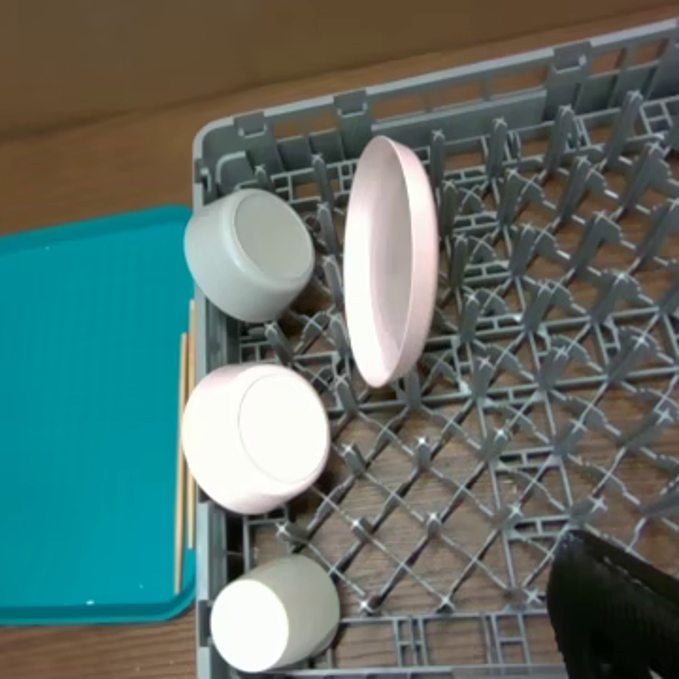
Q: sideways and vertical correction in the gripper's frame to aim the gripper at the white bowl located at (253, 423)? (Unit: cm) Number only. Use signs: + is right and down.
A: [-0.3, 16.7]
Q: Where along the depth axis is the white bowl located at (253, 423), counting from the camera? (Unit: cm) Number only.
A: 43.8
